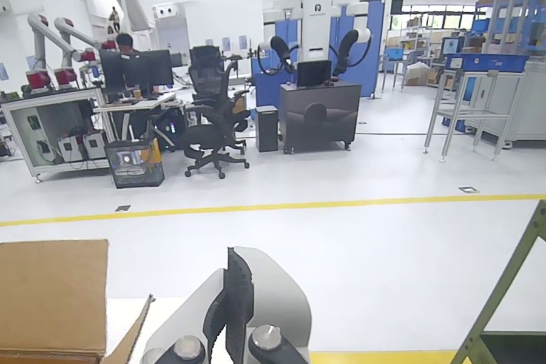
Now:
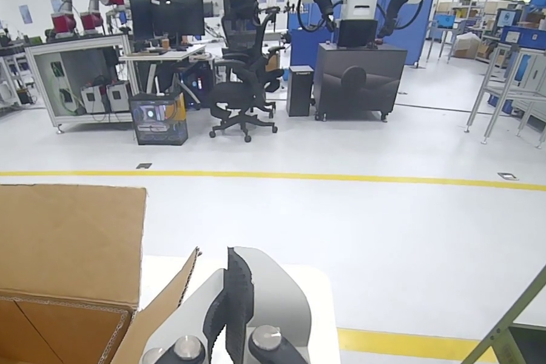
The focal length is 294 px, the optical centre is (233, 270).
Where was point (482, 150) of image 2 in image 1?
[442, 167]
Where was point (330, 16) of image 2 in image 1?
[288, 60]
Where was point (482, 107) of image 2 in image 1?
[437, 129]
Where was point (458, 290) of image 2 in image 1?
[436, 303]
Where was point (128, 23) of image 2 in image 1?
[100, 77]
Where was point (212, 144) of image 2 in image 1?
[188, 183]
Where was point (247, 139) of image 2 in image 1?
[221, 175]
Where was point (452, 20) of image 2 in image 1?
[402, 53]
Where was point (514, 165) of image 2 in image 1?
[473, 178]
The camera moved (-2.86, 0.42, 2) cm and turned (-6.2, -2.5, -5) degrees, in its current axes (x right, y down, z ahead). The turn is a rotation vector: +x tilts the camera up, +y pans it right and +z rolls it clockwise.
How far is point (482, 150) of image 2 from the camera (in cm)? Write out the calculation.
Same point in image 1: (442, 167)
Lens distortion: too large to triangulate
Depth by eye ≈ 237.5 cm
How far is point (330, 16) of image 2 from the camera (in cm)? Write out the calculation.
Same point in image 1: (288, 60)
Lens distortion: too large to triangulate
Depth by eye ≈ 269.5 cm
